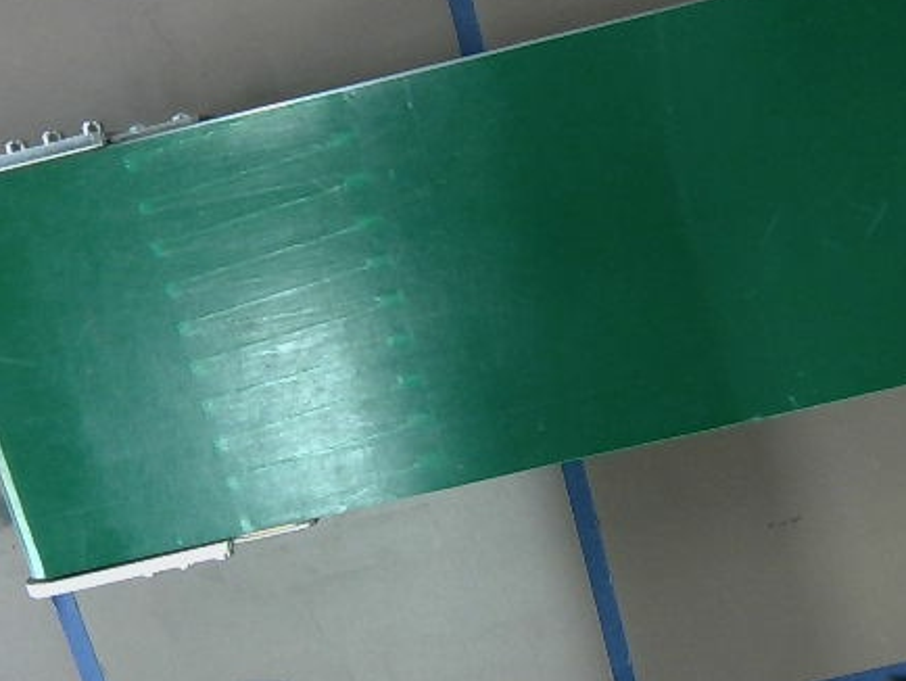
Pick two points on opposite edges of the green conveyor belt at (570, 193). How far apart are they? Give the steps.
Actual size ≈ 14.7 cm
Edges: (535, 44), (631, 444)
Apparent size = √((631 − 535)² + (444 − 44)²) = 411 px
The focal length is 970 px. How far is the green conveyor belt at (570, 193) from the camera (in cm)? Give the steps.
Depth = focal length × actual size ÷ apparent size = 970 × 14.7 ÷ 411 = 34.7 cm
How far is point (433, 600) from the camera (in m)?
0.443
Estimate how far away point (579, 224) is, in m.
0.345
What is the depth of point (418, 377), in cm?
35.4
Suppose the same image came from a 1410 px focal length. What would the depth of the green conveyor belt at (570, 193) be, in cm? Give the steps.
Depth = focal length × actual size ÷ apparent size = 1410 × 14.7 ÷ 411 = 50.4 cm
